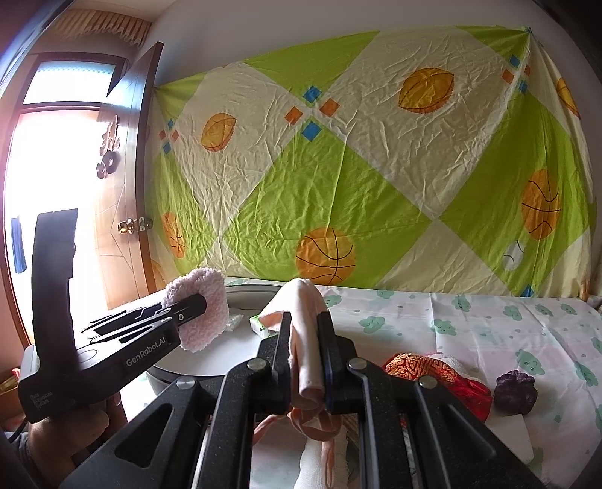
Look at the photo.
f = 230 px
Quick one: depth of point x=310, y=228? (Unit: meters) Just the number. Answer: 0.525
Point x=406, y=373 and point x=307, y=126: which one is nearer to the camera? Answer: point x=406, y=373
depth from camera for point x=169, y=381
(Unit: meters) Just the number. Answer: 0.160
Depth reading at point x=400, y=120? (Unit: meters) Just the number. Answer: 0.387
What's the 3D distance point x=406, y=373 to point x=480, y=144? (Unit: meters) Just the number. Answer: 0.463
